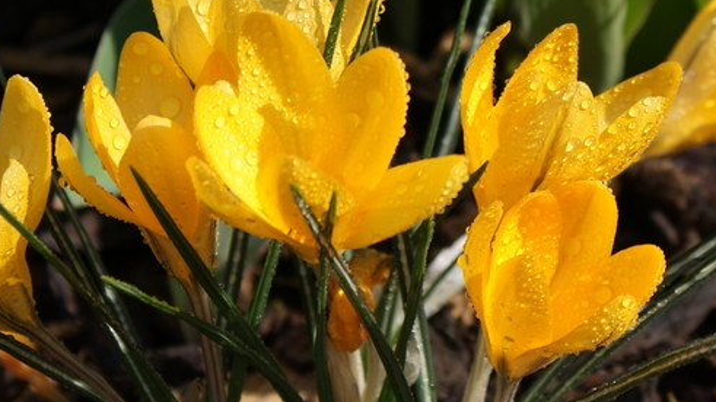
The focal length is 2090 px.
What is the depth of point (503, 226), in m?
0.372
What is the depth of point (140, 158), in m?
0.371
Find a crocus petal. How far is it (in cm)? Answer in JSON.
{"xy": [22, 150], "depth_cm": 38.6}
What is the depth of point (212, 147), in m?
0.362
